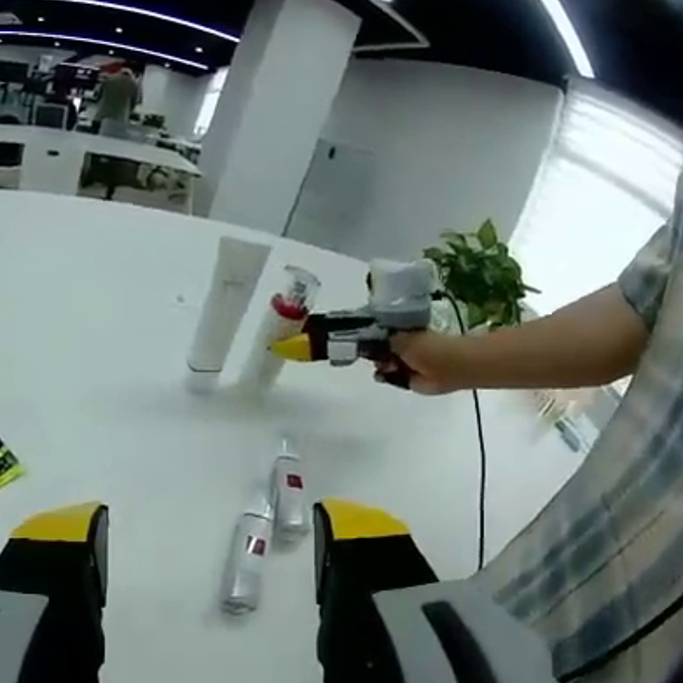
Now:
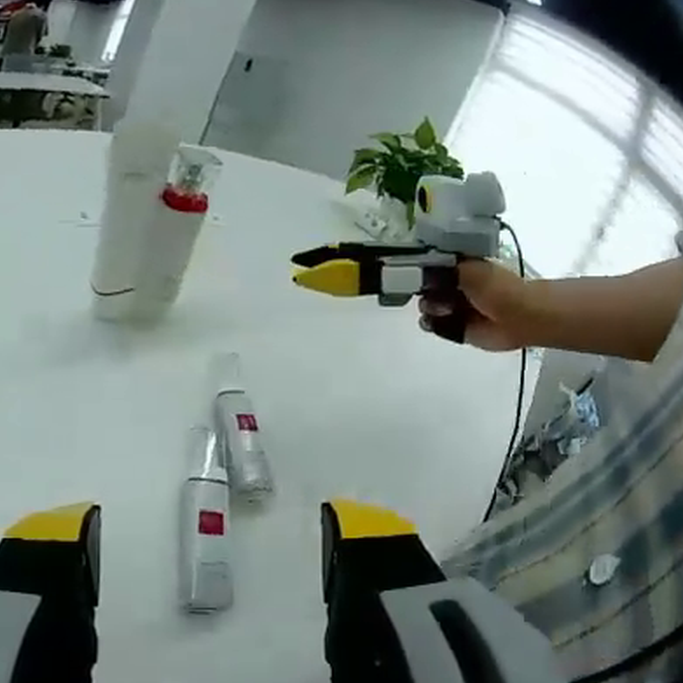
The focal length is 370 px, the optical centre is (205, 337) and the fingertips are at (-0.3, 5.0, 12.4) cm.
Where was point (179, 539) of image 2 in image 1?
[229, 557]
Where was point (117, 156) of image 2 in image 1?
[222, 267]
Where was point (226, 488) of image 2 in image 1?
[271, 524]
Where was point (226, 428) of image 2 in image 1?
[278, 483]
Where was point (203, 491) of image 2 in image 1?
[253, 523]
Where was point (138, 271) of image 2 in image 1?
[228, 357]
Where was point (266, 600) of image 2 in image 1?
[291, 609]
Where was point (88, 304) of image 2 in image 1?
[182, 375]
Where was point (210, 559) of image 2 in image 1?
[248, 571]
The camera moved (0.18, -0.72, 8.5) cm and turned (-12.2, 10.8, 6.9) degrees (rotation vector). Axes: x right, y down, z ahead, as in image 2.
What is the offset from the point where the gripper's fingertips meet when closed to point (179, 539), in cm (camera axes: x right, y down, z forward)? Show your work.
In image 1: (229, 557)
Lens distortion: too large to triangulate
Estimated depth ≈ 20.7 cm
Right of the camera ≈ -1.6 cm
Down from the camera ≈ 12.6 cm
From the fingertips = (right, down, depth) - fingertips = (-1.6, 12.6, 20.7) - (-0.3, 5.0, 12.4) = (-1.3, 7.6, 8.3) cm
Between the fingers? no
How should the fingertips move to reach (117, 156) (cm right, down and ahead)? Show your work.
In image 1: (222, 267)
Lens distortion: too large to triangulate
Estimated depth ≈ 23.8 cm
Right of the camera ≈ -6.3 cm
Down from the camera ≈ -13.1 cm
From the fingertips = (right, down, depth) - fingertips = (-6.3, -13.1, 23.8) - (-0.3, 5.0, 12.4) = (-6.0, -18.1, 11.4) cm
Between the fingers? no
